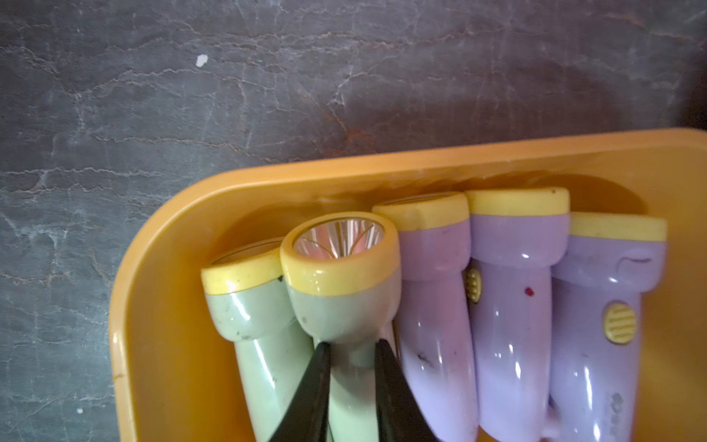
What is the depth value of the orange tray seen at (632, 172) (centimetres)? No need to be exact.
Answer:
11 cm
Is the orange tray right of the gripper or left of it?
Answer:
right
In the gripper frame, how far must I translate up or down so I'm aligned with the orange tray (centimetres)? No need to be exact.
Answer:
up by 5 cm
